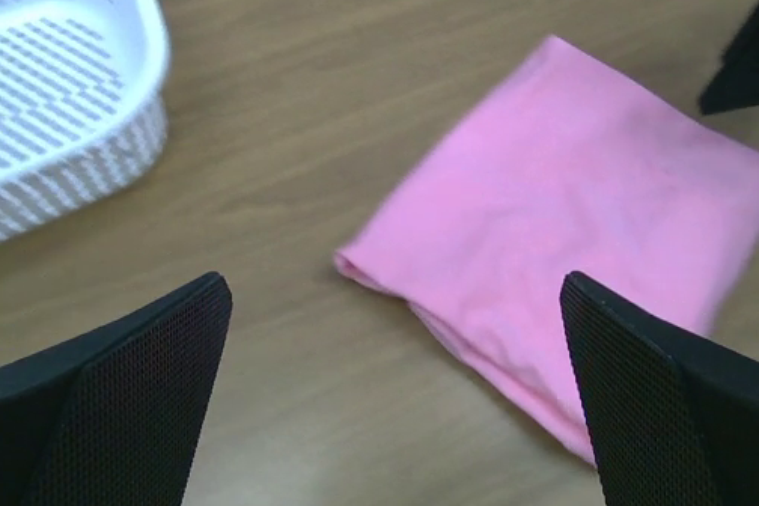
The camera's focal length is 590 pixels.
Prompt: On which side, left or right, of the fingers is the cloth seen at (571, 172)? Tell me briefly.
Response: It's right for the cloth seen at (571, 172).

Prompt: Tell me the along-axis distance from the gripper's tips to the cloth seen at (571, 172). (in millimetres) Tell me briefly.
Response: The cloth seen at (571, 172) is 216 mm ahead.

